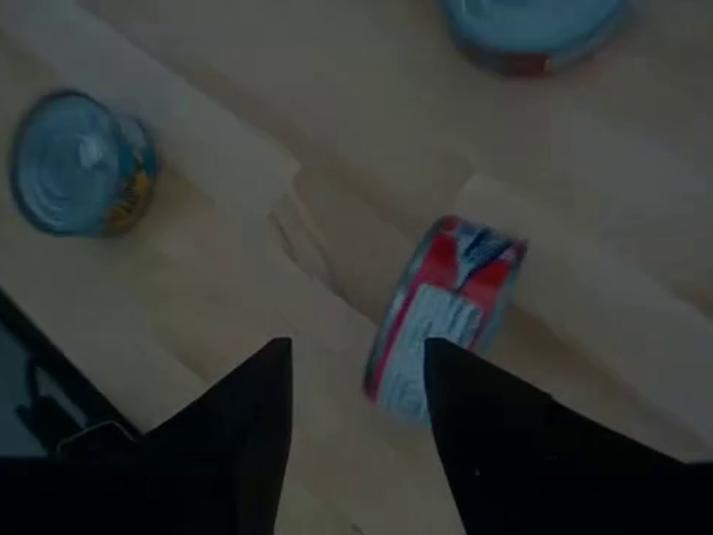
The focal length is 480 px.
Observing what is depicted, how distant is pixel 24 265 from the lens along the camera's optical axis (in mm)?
321

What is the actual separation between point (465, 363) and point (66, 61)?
1.144 feet

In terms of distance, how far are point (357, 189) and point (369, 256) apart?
0.117 feet

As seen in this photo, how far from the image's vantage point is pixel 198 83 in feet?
0.926

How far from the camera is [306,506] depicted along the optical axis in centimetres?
26.3

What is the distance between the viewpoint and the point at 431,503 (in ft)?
0.802

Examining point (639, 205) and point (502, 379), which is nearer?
point (502, 379)

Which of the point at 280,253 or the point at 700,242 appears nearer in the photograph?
the point at 700,242

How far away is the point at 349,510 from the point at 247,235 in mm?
160

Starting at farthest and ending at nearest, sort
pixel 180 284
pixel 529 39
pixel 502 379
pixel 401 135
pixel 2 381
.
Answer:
pixel 2 381 → pixel 180 284 → pixel 401 135 → pixel 529 39 → pixel 502 379

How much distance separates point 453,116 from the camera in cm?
24.2

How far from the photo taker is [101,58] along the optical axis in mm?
303

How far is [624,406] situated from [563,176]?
0.106m

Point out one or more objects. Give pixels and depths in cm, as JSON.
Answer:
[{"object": "red tin", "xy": [440, 318], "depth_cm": 16.4}]

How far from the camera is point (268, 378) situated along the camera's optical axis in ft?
0.256

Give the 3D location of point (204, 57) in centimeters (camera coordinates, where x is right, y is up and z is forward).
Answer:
(-9.1, 12.6, 28.1)

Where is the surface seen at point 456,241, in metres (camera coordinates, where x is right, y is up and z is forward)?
(0.034, 0.009, 0.169)

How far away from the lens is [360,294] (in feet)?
0.837
